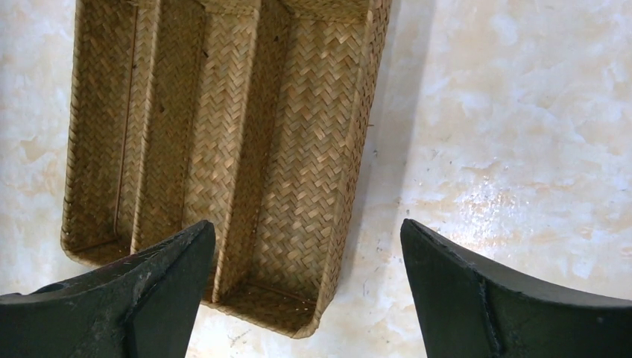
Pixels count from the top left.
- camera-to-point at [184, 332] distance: 4 in
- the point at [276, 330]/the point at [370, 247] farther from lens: The point at [370, 247]
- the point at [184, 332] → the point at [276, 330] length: 6 in
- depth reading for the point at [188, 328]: 5 in
